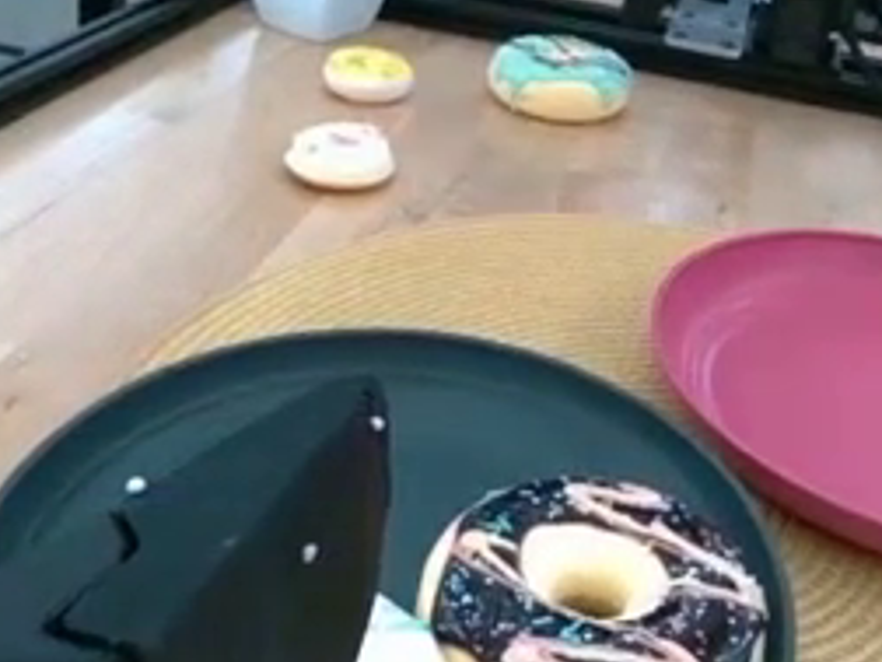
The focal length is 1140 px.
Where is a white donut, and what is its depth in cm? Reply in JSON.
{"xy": [341, 155], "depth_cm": 52.4}
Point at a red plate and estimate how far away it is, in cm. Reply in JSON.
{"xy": [852, 345], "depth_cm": 44.4}
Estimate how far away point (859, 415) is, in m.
0.40
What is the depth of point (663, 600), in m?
0.26
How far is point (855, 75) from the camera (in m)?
0.74
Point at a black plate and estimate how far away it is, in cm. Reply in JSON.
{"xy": [509, 418], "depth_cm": 35.6}
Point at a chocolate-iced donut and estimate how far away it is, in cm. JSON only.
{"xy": [589, 590], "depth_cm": 27.1}
